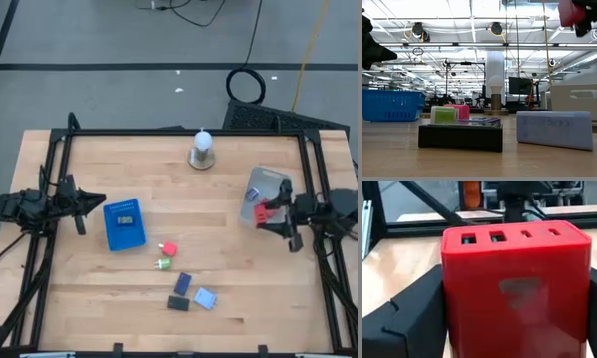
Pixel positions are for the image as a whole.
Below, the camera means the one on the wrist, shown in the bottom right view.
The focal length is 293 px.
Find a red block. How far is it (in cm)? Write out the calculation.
Position in the image: (516, 292)
Endpoints: (446, 303), (587, 303)
Size in the image = 587 - 446 = 141 px
Actual size ≈ 4.4 cm
Distance from the camera = focal length · actual size / size in the image = 293 · 4.4 / 141 = 9.1 cm
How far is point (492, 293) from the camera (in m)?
0.085
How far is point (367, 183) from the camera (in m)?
0.715
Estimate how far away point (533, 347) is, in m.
0.090
